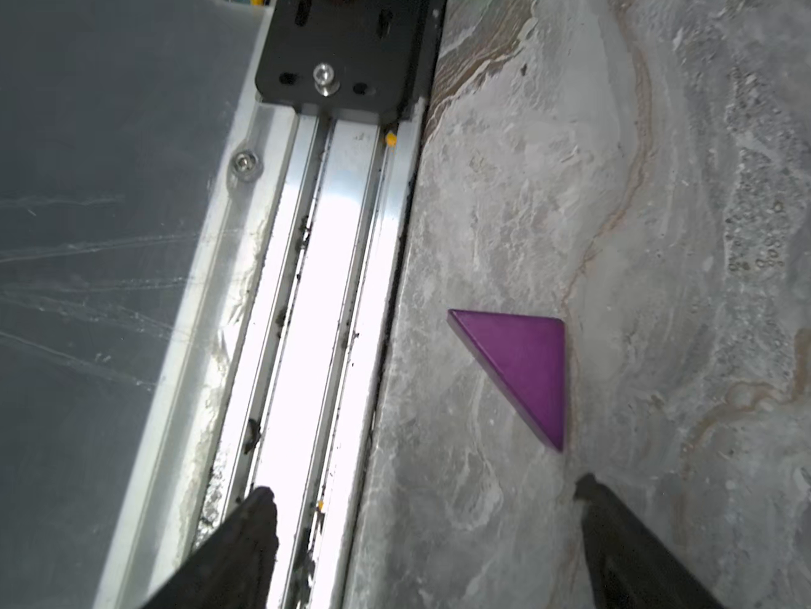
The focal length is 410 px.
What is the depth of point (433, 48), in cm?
20.4
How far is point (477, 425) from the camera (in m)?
0.165
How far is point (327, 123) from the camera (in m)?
0.197
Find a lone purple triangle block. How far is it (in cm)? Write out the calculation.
Location: (523, 372)
Opposite edges: (497, 387), (566, 334)
Apparent span = √((566 − 497)² + (387 − 334)²) = 87 px
Actual span ≈ 3.0 cm
Depth = focal length × actual span / apparent span = 410 × 3.0 / 87 = 14.1 cm
